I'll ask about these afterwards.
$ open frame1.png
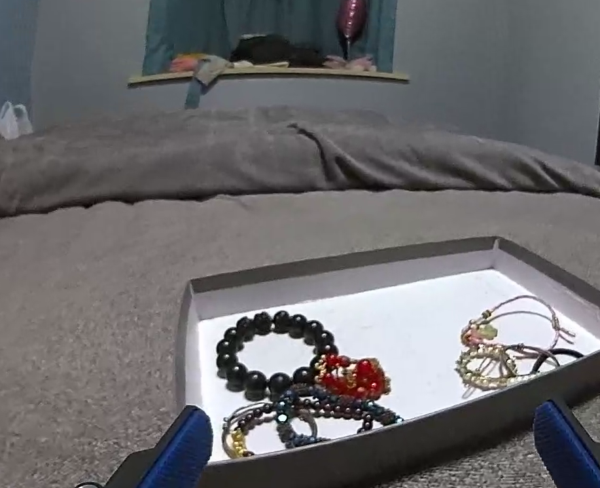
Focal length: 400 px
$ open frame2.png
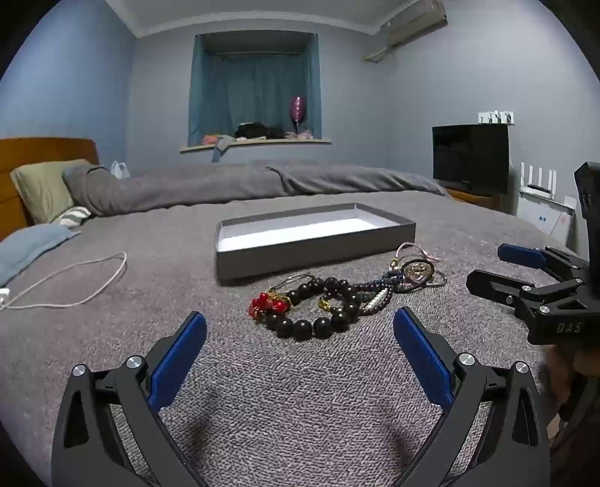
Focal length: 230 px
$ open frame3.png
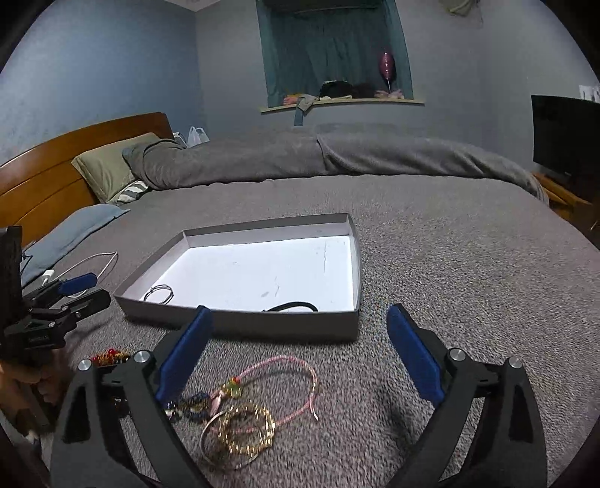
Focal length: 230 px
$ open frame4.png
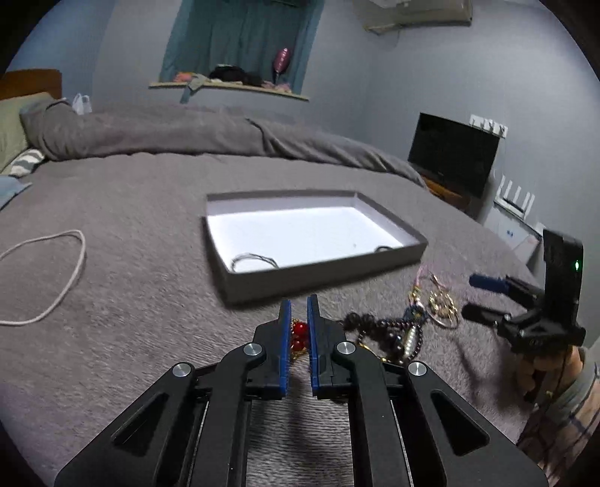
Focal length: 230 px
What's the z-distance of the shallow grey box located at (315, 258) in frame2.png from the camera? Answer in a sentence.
It's roughly 286 millimeters from the lens.

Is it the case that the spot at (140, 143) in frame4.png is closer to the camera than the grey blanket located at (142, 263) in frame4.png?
no

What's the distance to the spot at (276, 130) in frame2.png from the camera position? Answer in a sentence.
It's about 2459 millimeters away.

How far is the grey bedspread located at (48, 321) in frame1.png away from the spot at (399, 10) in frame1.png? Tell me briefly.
approx 2434 millimeters

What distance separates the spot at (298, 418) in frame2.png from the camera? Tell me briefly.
Somewhere near 108 millimeters.

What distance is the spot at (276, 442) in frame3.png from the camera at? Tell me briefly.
Somewhere near 107 millimeters.

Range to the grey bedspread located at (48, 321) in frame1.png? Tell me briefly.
Roughly 315 millimeters from the viewpoint.

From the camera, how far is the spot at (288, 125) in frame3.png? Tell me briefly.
2076 millimeters or so.

